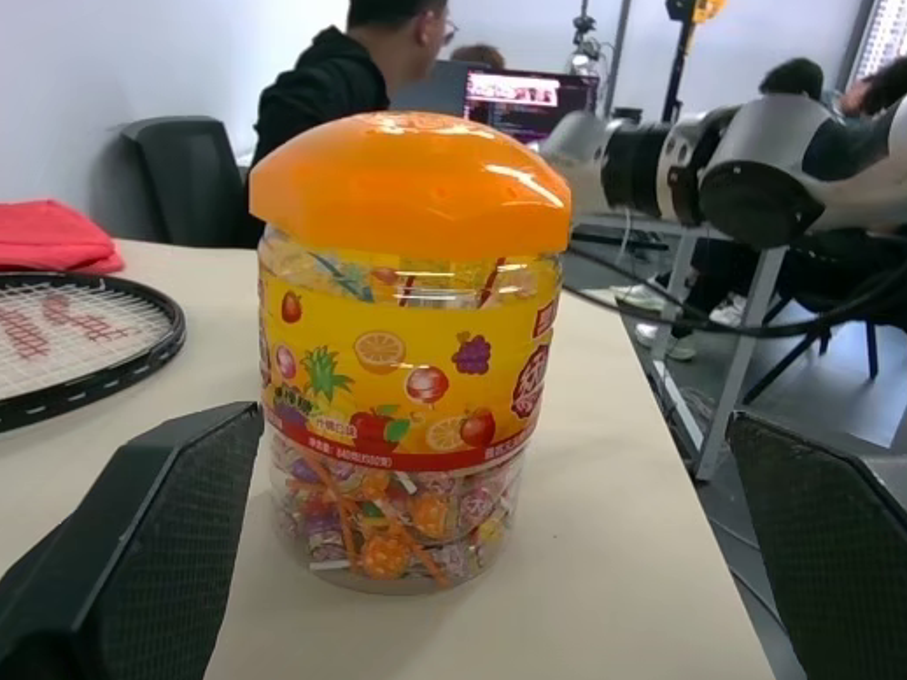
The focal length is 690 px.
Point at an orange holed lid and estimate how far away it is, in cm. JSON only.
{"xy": [396, 183], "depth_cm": 24.6}
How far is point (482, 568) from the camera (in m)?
0.32
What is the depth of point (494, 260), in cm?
25.1
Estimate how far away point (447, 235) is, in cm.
24.2
